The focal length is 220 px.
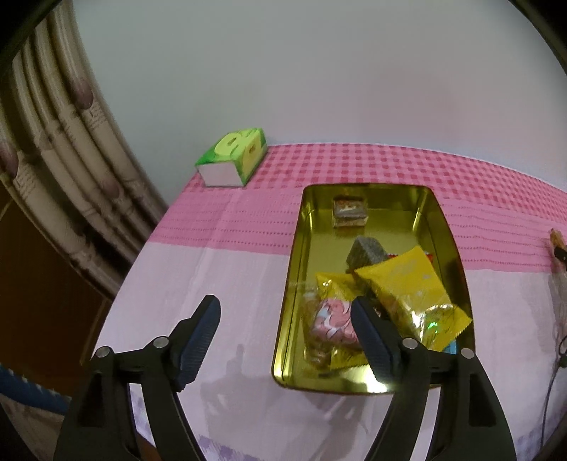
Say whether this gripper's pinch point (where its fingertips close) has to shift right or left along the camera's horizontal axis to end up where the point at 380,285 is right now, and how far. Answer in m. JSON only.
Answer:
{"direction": "right", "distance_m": 0.075}

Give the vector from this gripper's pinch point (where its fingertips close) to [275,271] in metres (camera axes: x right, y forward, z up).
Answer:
(-0.009, 0.132, -0.004)

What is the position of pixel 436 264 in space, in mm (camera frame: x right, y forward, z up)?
(185, 217, -30)

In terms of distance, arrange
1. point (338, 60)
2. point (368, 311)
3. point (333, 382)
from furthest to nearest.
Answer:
point (338, 60) > point (333, 382) > point (368, 311)

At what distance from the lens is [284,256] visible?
27.5 cm

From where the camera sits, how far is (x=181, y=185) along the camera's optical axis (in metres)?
0.68

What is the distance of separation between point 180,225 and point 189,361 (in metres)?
0.34

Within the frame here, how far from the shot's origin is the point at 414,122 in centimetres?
33.8

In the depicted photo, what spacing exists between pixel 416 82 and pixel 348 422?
519 mm

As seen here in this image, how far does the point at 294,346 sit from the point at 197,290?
0.484 ft

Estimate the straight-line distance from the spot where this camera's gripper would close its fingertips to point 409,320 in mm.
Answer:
94

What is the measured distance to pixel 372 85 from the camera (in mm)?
312

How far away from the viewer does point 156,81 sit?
0.38 metres

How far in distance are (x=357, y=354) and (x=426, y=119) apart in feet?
1.45

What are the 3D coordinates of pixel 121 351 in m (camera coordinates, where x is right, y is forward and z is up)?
(-0.236, 0.219, -0.161)

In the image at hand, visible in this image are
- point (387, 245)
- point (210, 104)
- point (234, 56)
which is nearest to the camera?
point (387, 245)

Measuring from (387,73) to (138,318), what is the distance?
586 mm

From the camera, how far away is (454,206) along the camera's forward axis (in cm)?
26.3

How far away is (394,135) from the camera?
1.239 feet

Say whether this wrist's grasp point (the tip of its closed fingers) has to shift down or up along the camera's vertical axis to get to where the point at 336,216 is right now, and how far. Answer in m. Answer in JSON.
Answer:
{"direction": "up", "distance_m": 0.065}

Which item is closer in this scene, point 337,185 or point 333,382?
point 333,382

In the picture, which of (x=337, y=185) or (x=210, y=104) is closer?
(x=337, y=185)

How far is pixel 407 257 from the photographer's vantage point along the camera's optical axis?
0.17 meters

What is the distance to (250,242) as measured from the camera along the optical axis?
0.30 metres

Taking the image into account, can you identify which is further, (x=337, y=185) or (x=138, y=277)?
(x=138, y=277)

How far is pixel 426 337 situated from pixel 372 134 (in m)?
0.41

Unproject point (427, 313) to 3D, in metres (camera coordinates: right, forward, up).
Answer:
(0.107, 0.130, -0.055)
